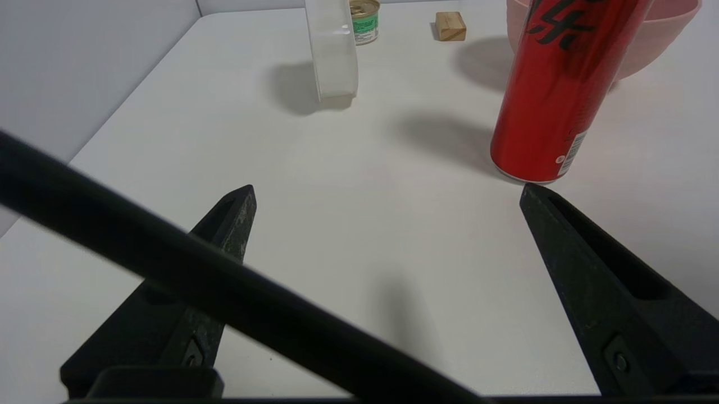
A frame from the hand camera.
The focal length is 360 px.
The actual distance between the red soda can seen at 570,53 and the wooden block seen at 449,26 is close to 28 centimetres.
